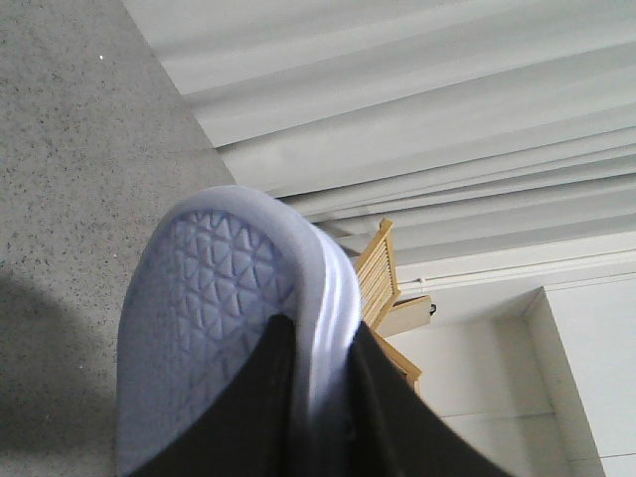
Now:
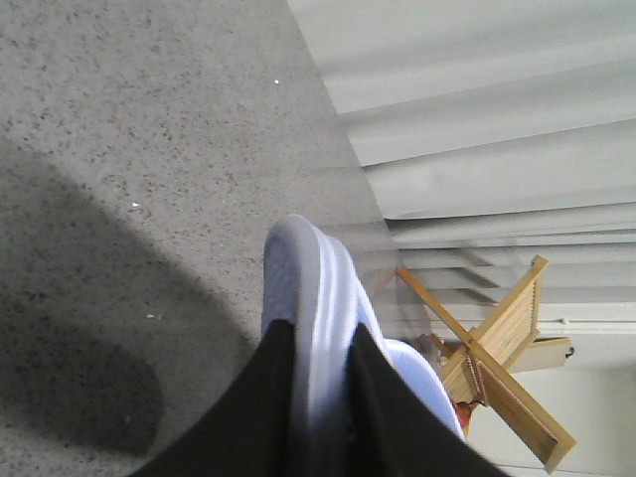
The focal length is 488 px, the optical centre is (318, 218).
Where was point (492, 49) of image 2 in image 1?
[309, 30]
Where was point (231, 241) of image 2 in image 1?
[55, 203]
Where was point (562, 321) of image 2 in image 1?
[420, 280]
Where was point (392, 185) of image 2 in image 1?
[247, 164]
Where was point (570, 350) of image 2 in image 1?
[433, 307]
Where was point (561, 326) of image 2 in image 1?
[420, 285]
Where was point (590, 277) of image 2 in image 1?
[434, 237]
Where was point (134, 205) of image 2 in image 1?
out of view
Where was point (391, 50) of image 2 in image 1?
[220, 31]
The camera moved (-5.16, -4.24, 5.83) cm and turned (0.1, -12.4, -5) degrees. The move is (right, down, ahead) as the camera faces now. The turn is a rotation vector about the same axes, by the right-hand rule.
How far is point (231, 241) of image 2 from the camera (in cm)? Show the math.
Match in image 1: (55, 203)
Lens distortion: small
With the camera's turn undone = (55, 203) rotated by (-0.1, 12.4, 5) degrees = (181, 189)
Parallax in y = 189 − 241 = -52 px
Pixels from centre = 189 − 218 = -29 px
Depth = (focal length × move down − pixels from centre × move ahead) ÷ parallax = (488 × (-4.24) − (-29) × 5.83) ÷ (-52) = (-2069.12 − (-169.07)) ÷ (-52) = -1900.05 ÷ (-52) = 36.5 cm
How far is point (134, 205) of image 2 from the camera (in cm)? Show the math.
Match in image 1: out of view, so can't triangulate
Estimated depth ≈ 26.8 cm
